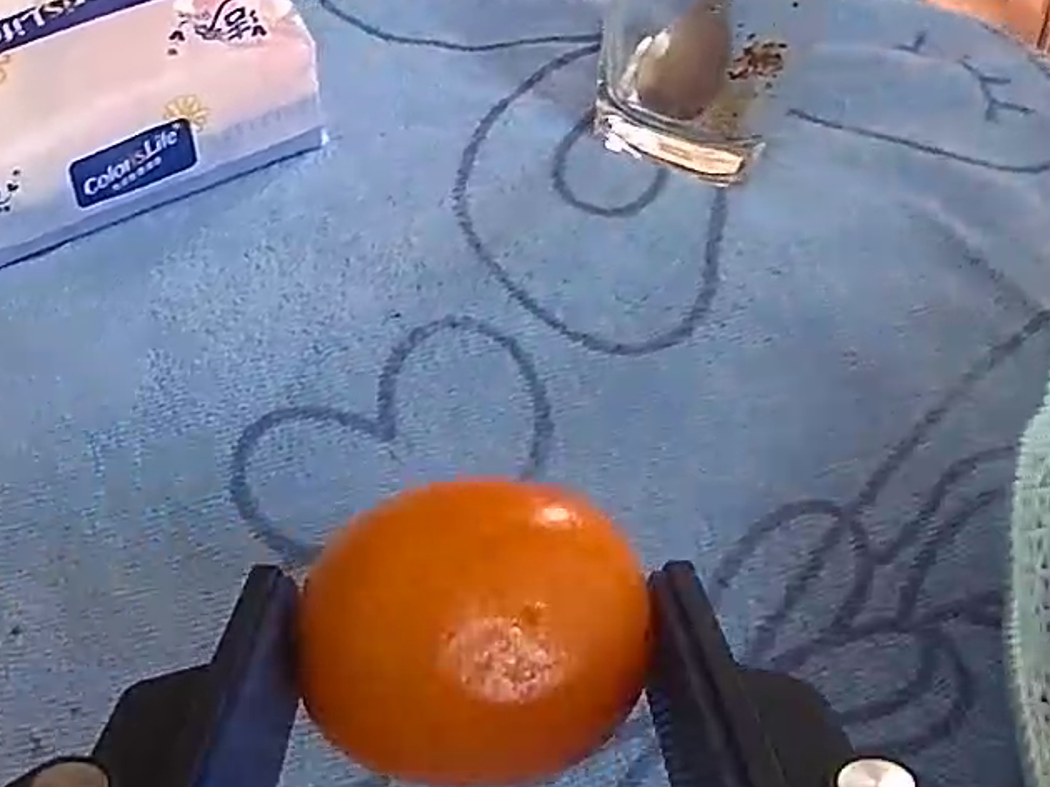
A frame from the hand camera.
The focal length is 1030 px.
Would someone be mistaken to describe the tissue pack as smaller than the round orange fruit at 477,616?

yes

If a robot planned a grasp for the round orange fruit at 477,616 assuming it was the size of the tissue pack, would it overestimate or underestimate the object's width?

overestimate

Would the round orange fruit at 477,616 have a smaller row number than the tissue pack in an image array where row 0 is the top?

no

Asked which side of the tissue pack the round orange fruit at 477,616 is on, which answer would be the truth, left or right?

right

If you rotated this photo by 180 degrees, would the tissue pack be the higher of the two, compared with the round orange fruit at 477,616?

no

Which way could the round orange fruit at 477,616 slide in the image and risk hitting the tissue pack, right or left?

left

